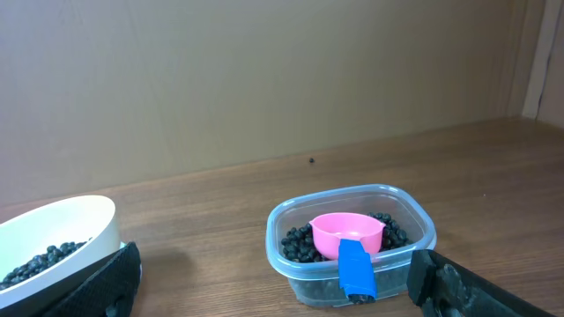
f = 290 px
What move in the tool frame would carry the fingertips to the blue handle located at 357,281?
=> right: 5.3 centimeters; down: 8.6 centimeters; forward: 7.0 centimeters
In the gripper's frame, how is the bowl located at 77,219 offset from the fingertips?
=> left: 27.5 centimeters; down: 16.4 centimeters; forward: 24.0 centimeters
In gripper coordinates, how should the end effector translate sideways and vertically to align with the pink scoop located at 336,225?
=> right: 6.2 centimeters; down: 13.0 centimeters
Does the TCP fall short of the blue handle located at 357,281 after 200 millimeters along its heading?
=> no
